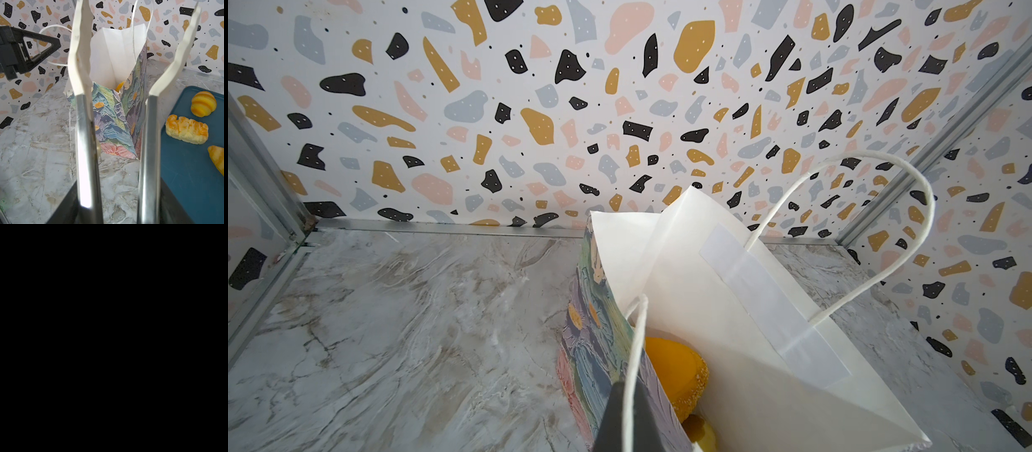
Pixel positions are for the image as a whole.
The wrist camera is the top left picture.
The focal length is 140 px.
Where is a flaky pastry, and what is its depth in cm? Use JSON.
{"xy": [186, 129], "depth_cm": 38.4}
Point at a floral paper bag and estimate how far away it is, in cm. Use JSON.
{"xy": [112, 115], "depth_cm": 28.5}
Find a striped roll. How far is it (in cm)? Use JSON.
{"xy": [203, 103], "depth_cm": 42.8}
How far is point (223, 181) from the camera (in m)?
0.34
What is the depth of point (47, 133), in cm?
52.3
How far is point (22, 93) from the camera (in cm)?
65.0
